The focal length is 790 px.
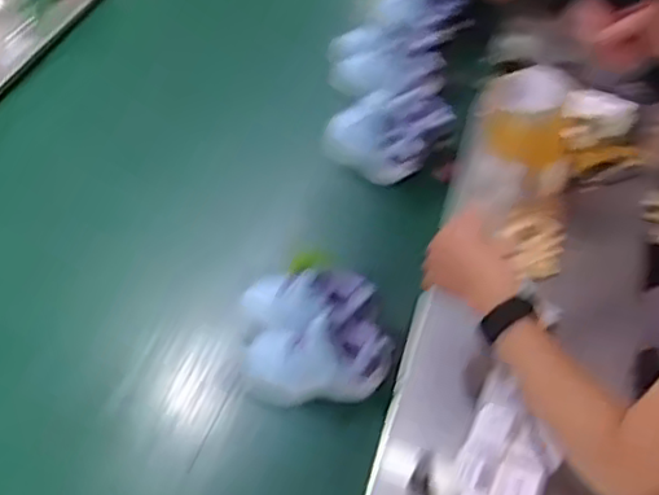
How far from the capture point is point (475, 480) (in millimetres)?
771

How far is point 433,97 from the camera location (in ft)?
3.687

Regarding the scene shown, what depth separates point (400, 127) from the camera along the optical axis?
1.114m

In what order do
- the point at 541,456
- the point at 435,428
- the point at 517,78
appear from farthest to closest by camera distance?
the point at 517,78
the point at 435,428
the point at 541,456

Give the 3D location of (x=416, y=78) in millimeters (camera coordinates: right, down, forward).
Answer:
(135, -263, 1225)

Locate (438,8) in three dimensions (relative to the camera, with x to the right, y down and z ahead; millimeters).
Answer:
(180, -395, 1299)

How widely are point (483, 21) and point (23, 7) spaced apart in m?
0.764

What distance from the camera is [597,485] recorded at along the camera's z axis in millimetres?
647

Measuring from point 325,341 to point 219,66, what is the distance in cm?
130.6

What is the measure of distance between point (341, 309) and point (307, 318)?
0.136ft

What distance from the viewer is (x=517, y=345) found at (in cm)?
70.4

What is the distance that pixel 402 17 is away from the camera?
1316mm

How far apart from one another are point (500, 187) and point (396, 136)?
15.8 cm

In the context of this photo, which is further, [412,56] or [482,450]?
[412,56]

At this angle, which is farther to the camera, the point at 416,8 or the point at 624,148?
the point at 416,8

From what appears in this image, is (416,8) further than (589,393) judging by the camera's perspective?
Yes

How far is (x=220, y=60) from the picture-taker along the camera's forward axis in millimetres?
1985

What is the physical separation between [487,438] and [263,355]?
250mm

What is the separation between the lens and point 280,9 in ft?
6.208

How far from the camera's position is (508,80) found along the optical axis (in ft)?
3.357

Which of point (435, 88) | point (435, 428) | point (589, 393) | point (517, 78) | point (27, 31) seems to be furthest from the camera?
point (27, 31)

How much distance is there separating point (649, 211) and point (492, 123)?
316 millimetres

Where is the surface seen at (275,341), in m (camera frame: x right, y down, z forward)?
(-0.059, 0.102, 0.861)
